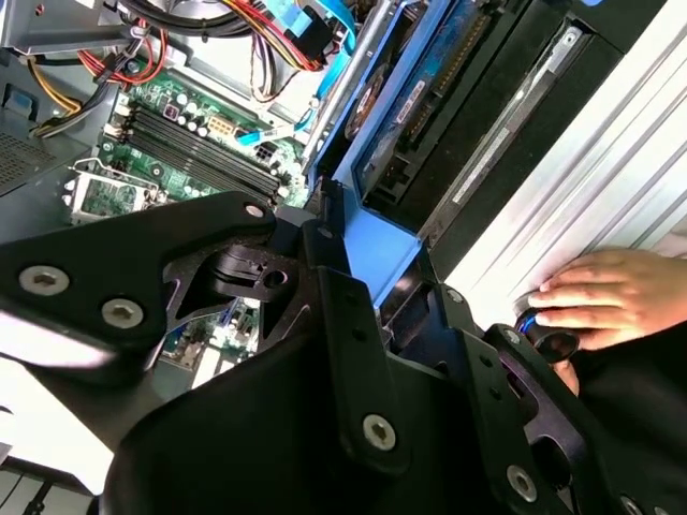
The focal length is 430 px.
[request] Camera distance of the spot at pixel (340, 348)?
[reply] 7.6 cm.
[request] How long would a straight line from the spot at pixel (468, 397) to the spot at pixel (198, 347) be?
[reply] 40.8 cm.
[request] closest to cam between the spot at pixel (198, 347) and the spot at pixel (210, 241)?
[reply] The spot at pixel (210, 241).
